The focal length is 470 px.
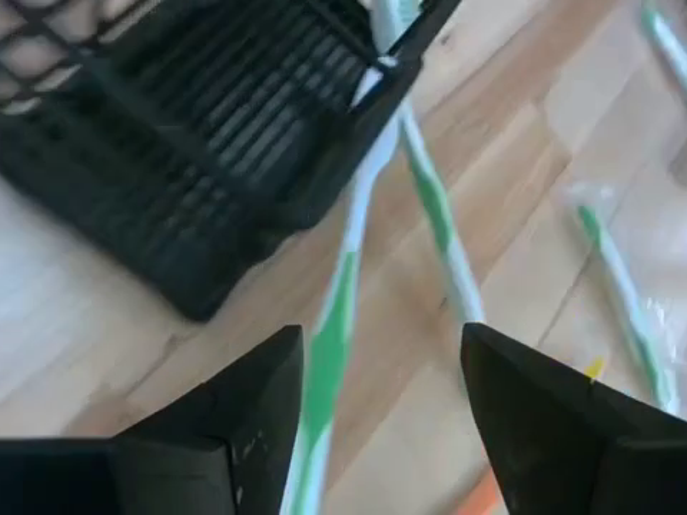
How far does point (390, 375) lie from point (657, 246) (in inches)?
8.81

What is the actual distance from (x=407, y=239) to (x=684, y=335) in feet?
0.702

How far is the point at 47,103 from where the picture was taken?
153mm

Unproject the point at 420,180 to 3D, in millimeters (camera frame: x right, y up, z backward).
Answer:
(37, 37, -223)

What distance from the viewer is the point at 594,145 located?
295mm

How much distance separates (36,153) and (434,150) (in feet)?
0.549

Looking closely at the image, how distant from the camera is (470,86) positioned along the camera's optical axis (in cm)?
25.5

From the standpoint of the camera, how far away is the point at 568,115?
29.0 cm

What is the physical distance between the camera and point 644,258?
0.292 metres

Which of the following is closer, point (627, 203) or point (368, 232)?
point (368, 232)

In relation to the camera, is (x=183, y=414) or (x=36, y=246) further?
(x=36, y=246)

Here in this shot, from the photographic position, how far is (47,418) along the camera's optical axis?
0.452 feet

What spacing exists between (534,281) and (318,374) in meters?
0.131

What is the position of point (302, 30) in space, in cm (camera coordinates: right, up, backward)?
(-1.8, 10.1, -20.8)

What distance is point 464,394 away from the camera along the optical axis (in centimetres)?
20.6

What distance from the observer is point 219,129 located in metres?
0.179

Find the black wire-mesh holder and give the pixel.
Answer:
(193, 136)
